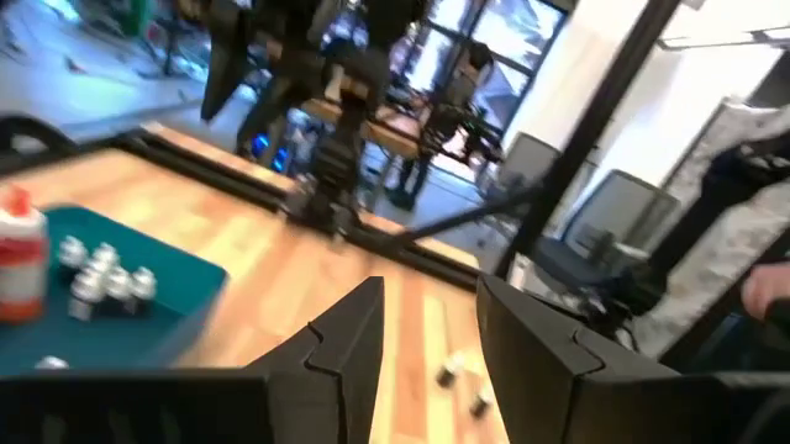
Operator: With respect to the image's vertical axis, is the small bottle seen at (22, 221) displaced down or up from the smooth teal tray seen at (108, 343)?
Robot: up
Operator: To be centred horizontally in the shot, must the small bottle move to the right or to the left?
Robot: right
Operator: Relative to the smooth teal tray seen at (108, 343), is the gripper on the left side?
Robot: No.
